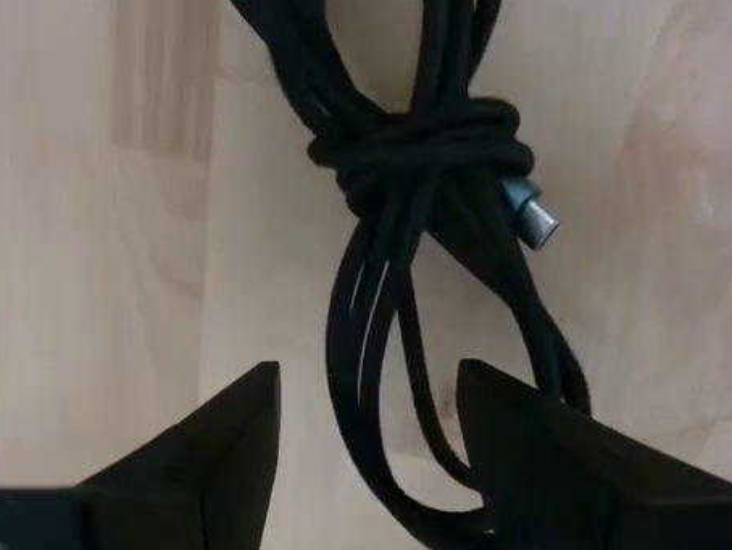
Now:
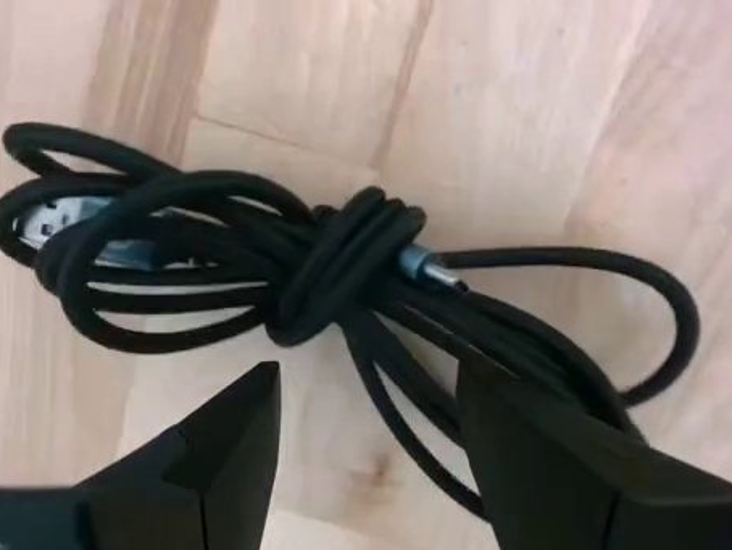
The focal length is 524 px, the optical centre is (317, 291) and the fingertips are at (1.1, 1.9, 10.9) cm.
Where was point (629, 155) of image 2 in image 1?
[699, 42]
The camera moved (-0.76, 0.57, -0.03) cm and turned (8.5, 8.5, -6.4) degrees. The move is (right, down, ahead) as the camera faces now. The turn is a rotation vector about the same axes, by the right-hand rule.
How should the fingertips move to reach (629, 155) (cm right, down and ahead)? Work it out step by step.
Match in image 1: (699, 42)
Lens distortion: small
Corrected for the turn = (699, 42) rotated by (-8.5, -8.5, 6.4) degrees = (594, 182)
Disparity in x = 594 − 629 = -35 px
Pixels from centre = 594 − 317 = 277 px
Depth = (focal length × move right − pixels from centre × move ahead) ÷ disparity = (524 × (-0.76) − 277 × (-0.03)) ÷ (-35) = (-398.24 − (-8.31)) ÷ (-35) = -389.93 ÷ (-35) = 11.1 cm
Right of the camera = (x − centre x) × depth ÷ focal length = (629 − 317) × 11.1 ÷ 524 = 6.6 cm
Down from the camera = (y − centre y) × depth ÷ focal length = (155 − 291) × 11.1 ÷ 524 = -2.9 cm
From the fingertips = (right, down, depth) − fingertips = (6.6, -2.9, 11.1) − (1.1, 1.9, 10.9) = (5.5, -4.8, 0.2) cm
Between the fingers? no
